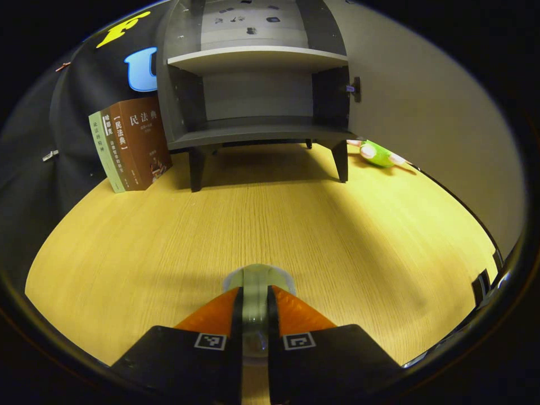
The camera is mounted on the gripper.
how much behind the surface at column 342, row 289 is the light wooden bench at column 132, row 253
1.5 inches.
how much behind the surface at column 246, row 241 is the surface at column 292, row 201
3.2 inches.
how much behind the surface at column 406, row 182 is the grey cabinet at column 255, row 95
2.4 inches.
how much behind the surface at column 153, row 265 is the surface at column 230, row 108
10.7 inches.
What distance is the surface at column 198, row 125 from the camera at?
16.3 inches.
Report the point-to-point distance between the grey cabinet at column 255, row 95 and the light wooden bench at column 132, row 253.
22.1 inches.
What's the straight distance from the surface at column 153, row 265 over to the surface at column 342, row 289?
10.3 inches.
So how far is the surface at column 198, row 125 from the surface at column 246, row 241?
14.6 inches.
